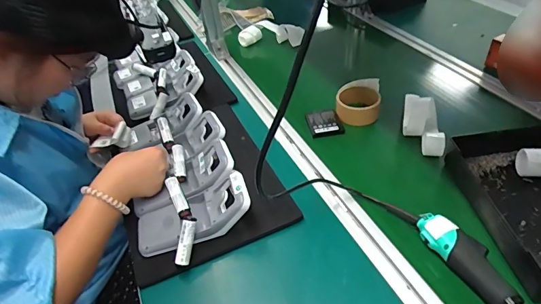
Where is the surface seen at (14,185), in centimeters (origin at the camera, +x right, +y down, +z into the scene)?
(-32.3, 4.3, 48.1)

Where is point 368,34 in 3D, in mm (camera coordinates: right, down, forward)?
(290, -349, 1132)

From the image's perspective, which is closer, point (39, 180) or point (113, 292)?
point (39, 180)

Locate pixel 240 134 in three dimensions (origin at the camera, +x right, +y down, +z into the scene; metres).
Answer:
(-0.056, -0.033, 0.721)

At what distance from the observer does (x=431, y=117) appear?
2.313ft

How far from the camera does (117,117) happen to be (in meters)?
0.691

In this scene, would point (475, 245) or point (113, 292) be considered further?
point (113, 292)

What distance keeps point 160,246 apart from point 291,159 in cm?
29.9

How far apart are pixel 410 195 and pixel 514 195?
0.478 feet

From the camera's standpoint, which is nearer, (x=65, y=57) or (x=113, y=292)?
(x=65, y=57)

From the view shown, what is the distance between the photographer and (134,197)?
569 millimetres

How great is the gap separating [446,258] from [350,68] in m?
0.846

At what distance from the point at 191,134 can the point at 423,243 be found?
0.420 m

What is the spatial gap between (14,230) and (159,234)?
171mm

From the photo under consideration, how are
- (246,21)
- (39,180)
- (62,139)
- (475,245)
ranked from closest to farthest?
(475,245) → (39,180) → (62,139) → (246,21)

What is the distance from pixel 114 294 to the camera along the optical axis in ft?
2.262

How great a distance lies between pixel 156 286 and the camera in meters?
0.517

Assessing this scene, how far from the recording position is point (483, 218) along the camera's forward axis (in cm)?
55.5

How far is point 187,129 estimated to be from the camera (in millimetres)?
694

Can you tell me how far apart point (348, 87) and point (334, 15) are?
46.3 centimetres

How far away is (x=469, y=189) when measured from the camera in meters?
0.593

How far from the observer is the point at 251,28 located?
1002 mm

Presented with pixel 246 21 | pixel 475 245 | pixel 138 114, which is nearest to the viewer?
pixel 475 245
